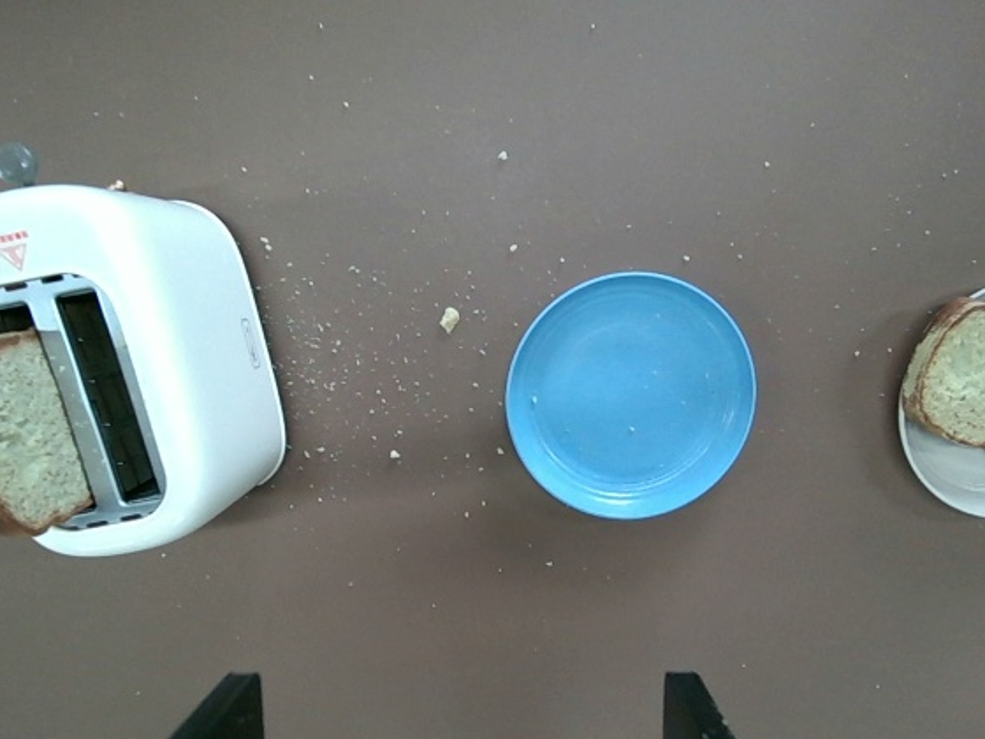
(1) To slide the toaster toward the centre of the photo, which side of it should you push on, left or right?
Solution: left
(2) Splitting the image down the middle and listing items per half, on which half's list, left or right, does the toaster not appear?
Solution: right
